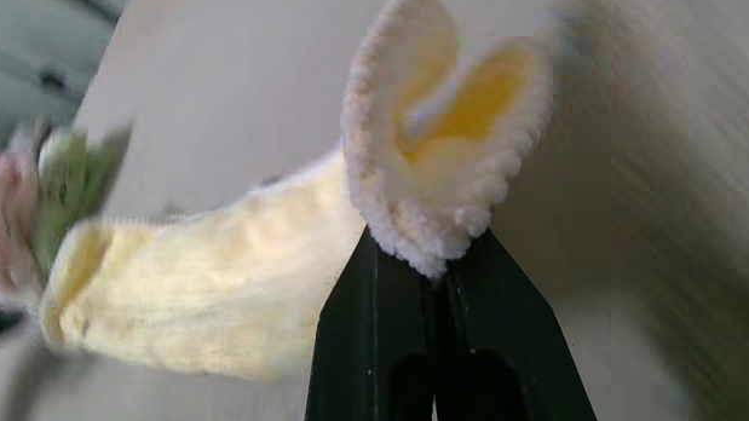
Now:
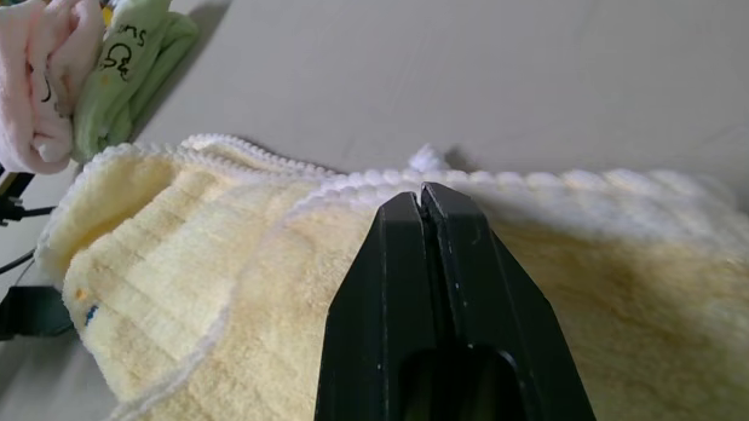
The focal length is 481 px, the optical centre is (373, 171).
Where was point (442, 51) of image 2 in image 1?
[257, 126]
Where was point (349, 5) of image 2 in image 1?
[208, 111]
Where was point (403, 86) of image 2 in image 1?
[243, 149]
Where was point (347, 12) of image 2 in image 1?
[208, 116]
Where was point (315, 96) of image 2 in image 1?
[200, 170]
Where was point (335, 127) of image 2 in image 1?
[215, 183]
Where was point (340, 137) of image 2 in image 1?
[218, 187]
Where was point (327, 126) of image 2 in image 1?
[210, 184]
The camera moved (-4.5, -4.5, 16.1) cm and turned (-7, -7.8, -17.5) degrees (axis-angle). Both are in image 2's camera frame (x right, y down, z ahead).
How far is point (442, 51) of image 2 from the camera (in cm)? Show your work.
Match in image 1: (257, 126)
Lens distortion: small
Corrected for the turn = (257, 126) rotated by (7, 7.8, 17.5) degrees = (349, 45)
Parallax in x = 349 - 442 = -93 px
Pixels from centre = 349 - 373 = -24 px
Depth = (focal length * move right - pixels from centre * move ahead) / parallax = (481 * (-4.5) - (-24) * 16.1) / (-93) = (-2164.5 - (-386.4)) / (-93) = -1778.1 / (-93) = 19.1 cm
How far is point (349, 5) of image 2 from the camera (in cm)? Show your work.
Match in image 1: (208, 111)
Lens distortion: small
Corrected for the turn = (208, 111) rotated by (7, 7.8, 17.5) degrees = (308, 17)
Parallax in x = 308 - 349 = -41 px
Pixels from centre = 308 - 373 = -65 px
Depth = (focal length * move right - pixels from centre * move ahead) / parallax = (481 * (-4.5) - (-65) * 16.1) / (-41) = (-2164.5 - (-1046.5)) / (-41) = -1118 / (-41) = 27.3 cm
